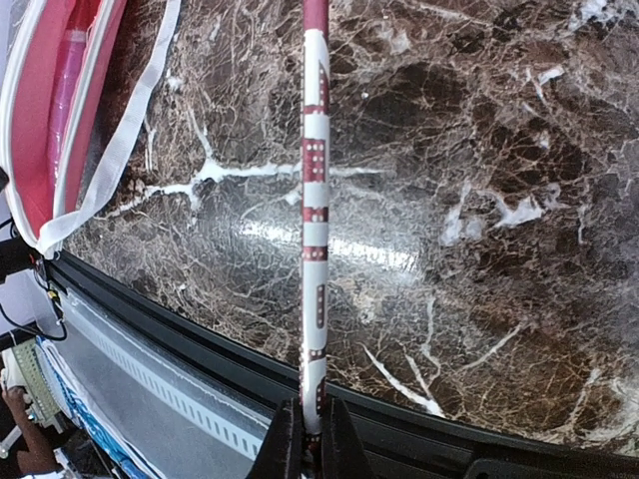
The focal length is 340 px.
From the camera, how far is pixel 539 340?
0.392ft

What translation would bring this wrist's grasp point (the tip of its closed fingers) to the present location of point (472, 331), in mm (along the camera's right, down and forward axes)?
(71, -12, 42)

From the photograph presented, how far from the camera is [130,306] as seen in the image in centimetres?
29.3

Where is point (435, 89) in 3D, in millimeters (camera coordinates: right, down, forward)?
(49, -59, 119)

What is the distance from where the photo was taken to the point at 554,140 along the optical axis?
10.0 cm

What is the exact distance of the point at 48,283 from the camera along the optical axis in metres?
0.463

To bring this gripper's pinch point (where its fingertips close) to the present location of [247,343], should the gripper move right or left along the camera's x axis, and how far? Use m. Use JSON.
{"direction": "left", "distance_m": 0.042}

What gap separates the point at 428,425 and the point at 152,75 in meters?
0.278

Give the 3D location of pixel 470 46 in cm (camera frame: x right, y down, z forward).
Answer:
(6.1, -7.4, 10.7)

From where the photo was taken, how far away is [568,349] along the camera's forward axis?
0.113 m

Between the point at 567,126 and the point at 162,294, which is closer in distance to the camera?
the point at 567,126

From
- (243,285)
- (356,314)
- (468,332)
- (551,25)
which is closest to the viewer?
(551,25)

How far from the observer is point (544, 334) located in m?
0.118

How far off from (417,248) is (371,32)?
0.311ft

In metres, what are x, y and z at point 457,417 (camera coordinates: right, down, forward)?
(0.076, 0.091, 0.148)

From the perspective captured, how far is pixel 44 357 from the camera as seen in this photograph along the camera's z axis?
23.83 inches

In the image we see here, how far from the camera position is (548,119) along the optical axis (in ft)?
0.326

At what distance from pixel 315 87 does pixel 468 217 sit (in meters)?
0.084

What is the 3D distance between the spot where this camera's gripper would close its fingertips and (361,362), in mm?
82

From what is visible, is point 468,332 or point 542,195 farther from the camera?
point 468,332

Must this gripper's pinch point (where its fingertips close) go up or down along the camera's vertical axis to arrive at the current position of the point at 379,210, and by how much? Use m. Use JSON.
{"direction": "up", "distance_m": 0.065}

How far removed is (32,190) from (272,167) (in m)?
0.231

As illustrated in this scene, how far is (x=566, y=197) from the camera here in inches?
4.05

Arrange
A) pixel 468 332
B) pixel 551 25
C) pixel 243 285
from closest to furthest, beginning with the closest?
pixel 551 25 < pixel 468 332 < pixel 243 285

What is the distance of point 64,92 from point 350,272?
27.6cm

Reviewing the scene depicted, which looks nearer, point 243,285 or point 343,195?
point 343,195

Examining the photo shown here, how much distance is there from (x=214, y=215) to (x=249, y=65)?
89 millimetres
